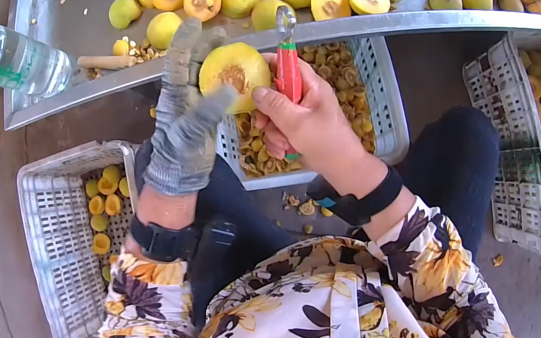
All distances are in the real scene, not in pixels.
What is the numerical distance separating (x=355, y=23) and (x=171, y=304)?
396 mm

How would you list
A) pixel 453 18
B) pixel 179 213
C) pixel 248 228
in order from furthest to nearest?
pixel 248 228 → pixel 453 18 → pixel 179 213

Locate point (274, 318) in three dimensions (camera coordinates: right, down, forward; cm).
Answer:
(0.7, 12.7, 25.1)

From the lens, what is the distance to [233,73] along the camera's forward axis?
0.905 ft

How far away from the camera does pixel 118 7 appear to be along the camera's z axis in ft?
1.378

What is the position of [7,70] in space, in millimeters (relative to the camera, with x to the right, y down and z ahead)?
(-463, -188, 403)

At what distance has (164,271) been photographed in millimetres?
288

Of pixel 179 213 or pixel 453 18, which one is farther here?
pixel 453 18

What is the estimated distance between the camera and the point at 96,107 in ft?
2.958

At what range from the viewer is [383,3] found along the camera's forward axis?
1.244 feet

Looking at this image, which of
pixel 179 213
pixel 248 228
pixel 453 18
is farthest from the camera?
pixel 248 228

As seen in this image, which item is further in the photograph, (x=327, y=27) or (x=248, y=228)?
(x=248, y=228)

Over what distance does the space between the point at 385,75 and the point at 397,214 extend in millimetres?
348

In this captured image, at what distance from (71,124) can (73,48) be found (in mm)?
544

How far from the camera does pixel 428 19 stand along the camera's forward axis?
1.168ft

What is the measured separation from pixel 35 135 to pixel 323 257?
1.058 m

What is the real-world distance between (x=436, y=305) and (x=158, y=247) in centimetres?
28.2

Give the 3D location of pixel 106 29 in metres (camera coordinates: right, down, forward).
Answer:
(-0.269, -0.245, 0.448)

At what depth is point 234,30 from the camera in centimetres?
43.7

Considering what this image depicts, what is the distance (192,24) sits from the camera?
0.818 ft

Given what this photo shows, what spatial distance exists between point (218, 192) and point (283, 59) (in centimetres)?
25.5

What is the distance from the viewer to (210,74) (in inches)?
10.91
